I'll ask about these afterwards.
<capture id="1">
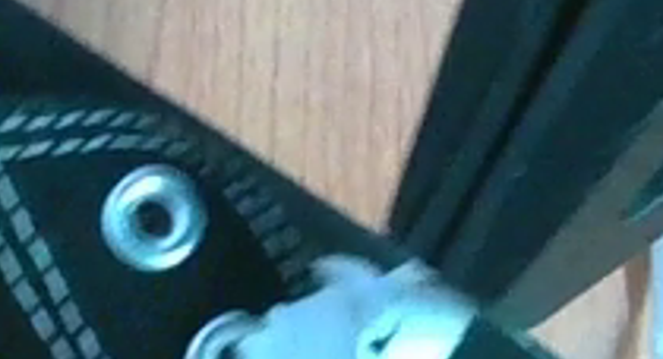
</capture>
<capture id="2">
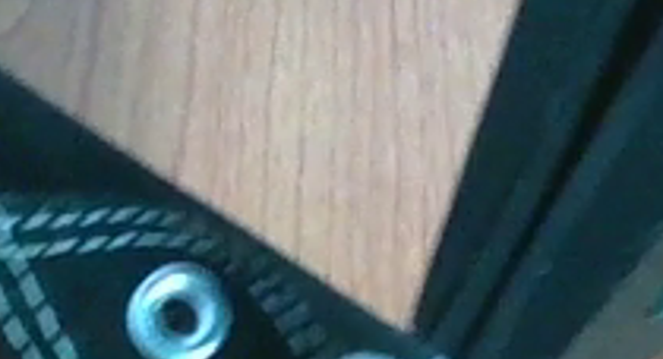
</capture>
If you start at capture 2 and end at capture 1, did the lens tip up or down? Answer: down
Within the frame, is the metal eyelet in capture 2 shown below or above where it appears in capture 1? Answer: below
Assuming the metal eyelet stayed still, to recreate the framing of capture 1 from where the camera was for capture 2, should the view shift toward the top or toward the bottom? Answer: toward the bottom
